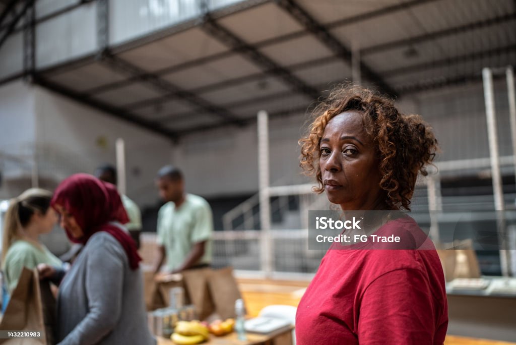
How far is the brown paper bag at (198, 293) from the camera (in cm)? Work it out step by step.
Edge pixels: (197, 268), (203, 320)
Real size ≈ 31.7 cm
Size in pixels = √((203 - 197)² + (320 - 268)²) = 52 px
Focal length ≈ 450 px
Distance = focal length × real size / size in pixels = 450 × 31.7 / 52 = 274.3 cm
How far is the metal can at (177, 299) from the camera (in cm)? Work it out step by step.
Edge pixels: (176, 286), (176, 309)
Real size ≈ 11.4 cm
Size in pixels = 309 - 286 = 23 px
Distance = focal length × real size / size in pixels = 450 × 11.4 / 23 = 223.0 cm
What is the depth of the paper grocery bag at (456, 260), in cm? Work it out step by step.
Edge pixels: (456, 240), (465, 278)
Real size ≈ 24.4 cm
Size in pixels = √((465 - 456)² + (278 - 240)²) = 39 px
Distance = focal length × real size / size in pixels = 450 × 24.4 / 39 = 281.5 cm
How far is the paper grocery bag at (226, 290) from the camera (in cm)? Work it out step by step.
Edge pixels: (218, 268), (232, 318)
Real size ≈ 32.0 cm
Size in pixels = √((232 - 218)² + (318 - 268)²) = 52 px
Distance = focal length × real size / size in pixels = 450 × 32.0 / 52 = 276.9 cm
